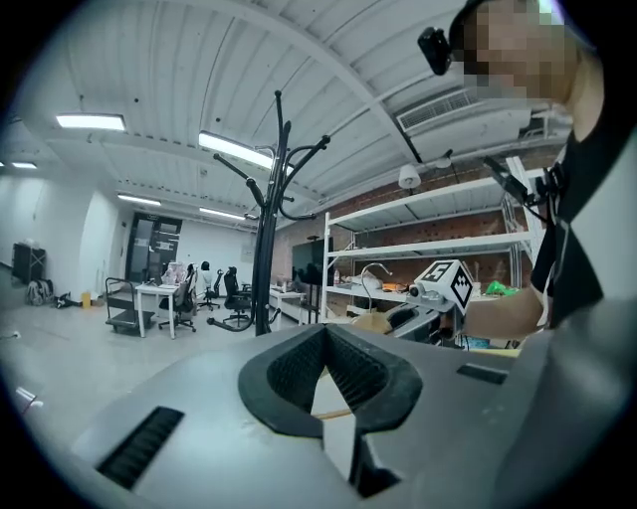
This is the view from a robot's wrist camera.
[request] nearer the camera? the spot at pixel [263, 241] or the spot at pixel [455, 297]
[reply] The spot at pixel [455, 297], by the look of it.
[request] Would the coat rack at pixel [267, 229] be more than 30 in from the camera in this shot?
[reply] no
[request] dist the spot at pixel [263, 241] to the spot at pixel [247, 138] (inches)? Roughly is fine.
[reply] Estimated: 85 in.
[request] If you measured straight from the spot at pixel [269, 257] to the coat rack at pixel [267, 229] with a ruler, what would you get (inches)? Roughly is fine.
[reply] Looks like 3 in.
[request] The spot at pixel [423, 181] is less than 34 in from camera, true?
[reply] no
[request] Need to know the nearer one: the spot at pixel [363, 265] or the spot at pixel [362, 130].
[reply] The closer one is the spot at pixel [362, 130].
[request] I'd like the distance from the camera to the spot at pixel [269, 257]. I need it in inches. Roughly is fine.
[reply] Depth: 15 in.
